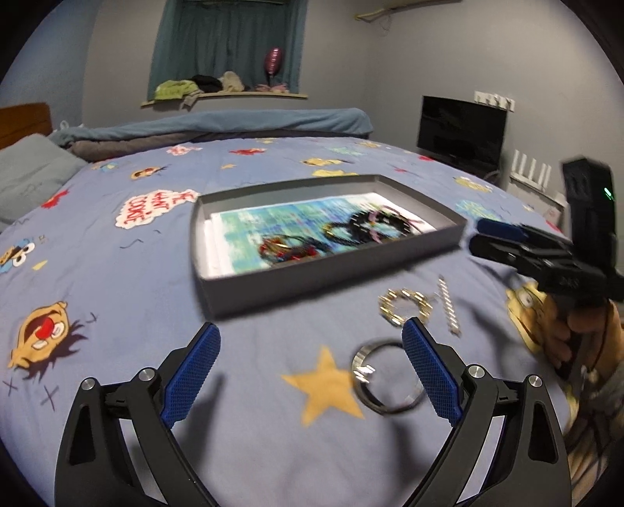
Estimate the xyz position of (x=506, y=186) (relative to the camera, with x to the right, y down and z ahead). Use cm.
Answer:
(120.5, -44.2, 108.0)

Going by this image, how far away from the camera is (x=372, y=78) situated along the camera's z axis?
6.513ft

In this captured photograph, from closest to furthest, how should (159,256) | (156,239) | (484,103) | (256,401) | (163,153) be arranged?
1. (256,401)
2. (159,256)
3. (156,239)
4. (163,153)
5. (484,103)

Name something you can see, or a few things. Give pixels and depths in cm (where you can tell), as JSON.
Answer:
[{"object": "dark monitor", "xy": [460, 133], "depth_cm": 123.3}, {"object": "pearl hair clip", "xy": [449, 306], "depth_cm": 17.4}, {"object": "gold chain bracelet", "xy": [406, 308]}, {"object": "silver bangle", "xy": [384, 376]}, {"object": "shallow grey box", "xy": [242, 291], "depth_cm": 15.7}]

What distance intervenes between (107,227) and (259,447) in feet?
1.161

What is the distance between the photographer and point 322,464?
0.293 ft

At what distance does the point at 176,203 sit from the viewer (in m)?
0.338

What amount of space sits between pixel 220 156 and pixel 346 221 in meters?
0.551

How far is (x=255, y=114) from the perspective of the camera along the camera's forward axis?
1034mm

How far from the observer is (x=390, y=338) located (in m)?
0.153

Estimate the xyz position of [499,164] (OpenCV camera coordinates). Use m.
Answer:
(1.144, -0.568, 1.055)

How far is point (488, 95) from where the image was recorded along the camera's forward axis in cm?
104.5

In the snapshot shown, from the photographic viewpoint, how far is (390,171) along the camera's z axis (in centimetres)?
57.5

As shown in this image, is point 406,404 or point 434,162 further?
point 434,162

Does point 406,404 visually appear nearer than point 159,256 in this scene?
Yes

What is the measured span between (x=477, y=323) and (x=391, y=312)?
8.1cm

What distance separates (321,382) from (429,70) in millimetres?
2301

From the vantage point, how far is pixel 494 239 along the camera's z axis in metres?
0.144
